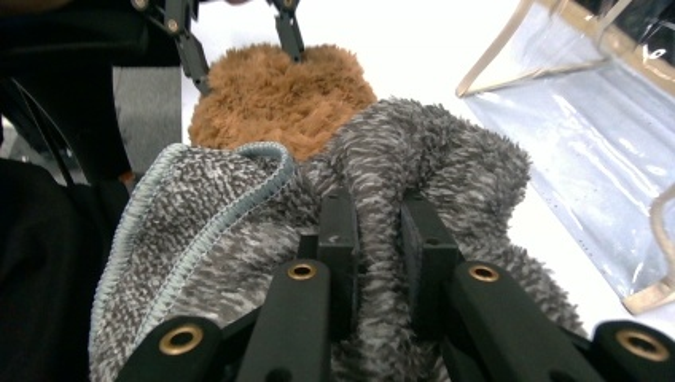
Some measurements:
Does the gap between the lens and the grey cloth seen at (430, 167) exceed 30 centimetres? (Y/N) N
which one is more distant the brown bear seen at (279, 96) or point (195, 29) point (195, 29)
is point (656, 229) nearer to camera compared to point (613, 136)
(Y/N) Y
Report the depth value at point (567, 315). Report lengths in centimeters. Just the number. 8.4
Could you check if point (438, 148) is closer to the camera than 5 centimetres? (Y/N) N
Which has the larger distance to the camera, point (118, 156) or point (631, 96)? point (118, 156)
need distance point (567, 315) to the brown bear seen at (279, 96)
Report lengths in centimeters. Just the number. 19.5
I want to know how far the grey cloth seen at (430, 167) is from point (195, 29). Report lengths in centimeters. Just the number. 45.6
